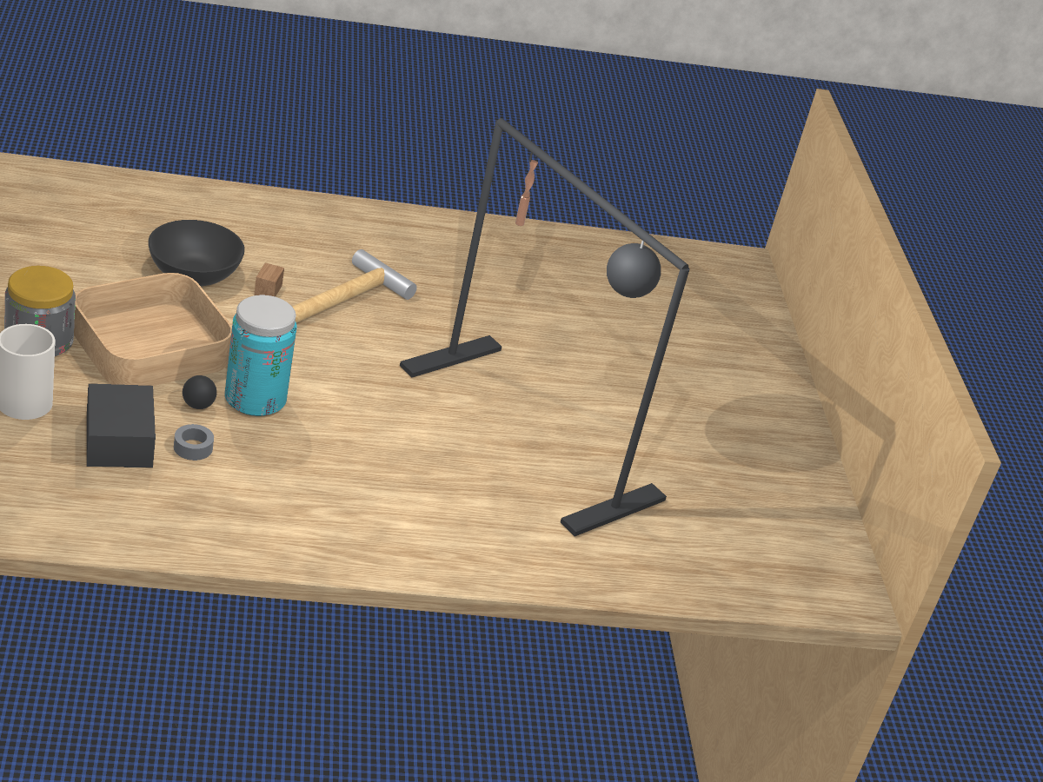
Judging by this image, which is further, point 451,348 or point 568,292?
point 568,292

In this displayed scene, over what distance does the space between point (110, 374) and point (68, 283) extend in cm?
13.2

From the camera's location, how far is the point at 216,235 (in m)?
2.55

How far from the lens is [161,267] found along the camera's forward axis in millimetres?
2458

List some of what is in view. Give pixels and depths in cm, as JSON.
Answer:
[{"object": "jar", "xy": [261, 355], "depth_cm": 222.3}]

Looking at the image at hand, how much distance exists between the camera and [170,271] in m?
2.45

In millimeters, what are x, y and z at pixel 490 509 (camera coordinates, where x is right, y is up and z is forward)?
(-40, -152, 2229)

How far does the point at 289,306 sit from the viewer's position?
225.0 centimetres

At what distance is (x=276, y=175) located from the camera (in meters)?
4.29

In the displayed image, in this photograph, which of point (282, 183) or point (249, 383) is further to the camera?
point (282, 183)

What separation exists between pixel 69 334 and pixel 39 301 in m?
0.08

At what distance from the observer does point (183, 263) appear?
99.67 inches

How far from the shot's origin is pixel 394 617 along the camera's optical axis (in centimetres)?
313.7

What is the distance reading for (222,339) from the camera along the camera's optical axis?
2384 mm

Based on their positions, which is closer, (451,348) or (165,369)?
(165,369)

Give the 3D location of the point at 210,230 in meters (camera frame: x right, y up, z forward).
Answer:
(-0.457, 0.236, 2.552)

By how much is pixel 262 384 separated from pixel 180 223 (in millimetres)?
405

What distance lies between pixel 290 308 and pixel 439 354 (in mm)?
286
